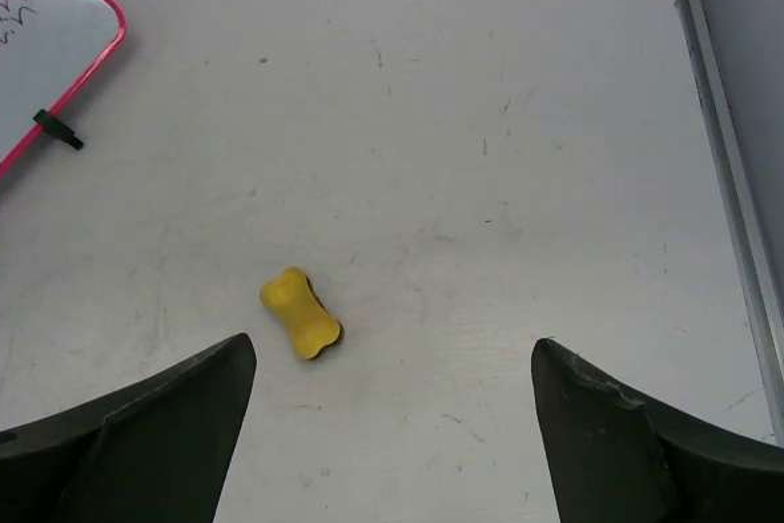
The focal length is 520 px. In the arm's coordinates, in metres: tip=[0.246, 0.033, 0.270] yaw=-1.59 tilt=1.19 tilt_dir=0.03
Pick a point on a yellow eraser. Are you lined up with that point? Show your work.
Yellow eraser: pixel (301, 314)
Going straight down, the gripper lands at: (437, 413)
Offset right in the picture ≈ -0.102 m
Offset up in the picture ≈ 0.072 m
Picture right, in the arm's axes = (cos(yaw), sin(yaw)) = (cos(-1.59), sin(-1.59)) = (-0.019, -1.000)
Picture up, in the arm's axes = (-sin(yaw), cos(yaw)) = (1.000, -0.019)
Move = offset right × picture right + offset up × picture up = -0.102 × (-0.019, -1.000) + 0.072 × (1.000, -0.019) = (0.074, 0.101) m
New position = tip + move = (0.246, 0.033) + (0.074, 0.101) = (0.320, 0.134) m
Length of the move = √(0.074² + 0.101²) = 0.125 m
Lined up (within 0.02 m)? 0.125 ≥ 0.02, so no
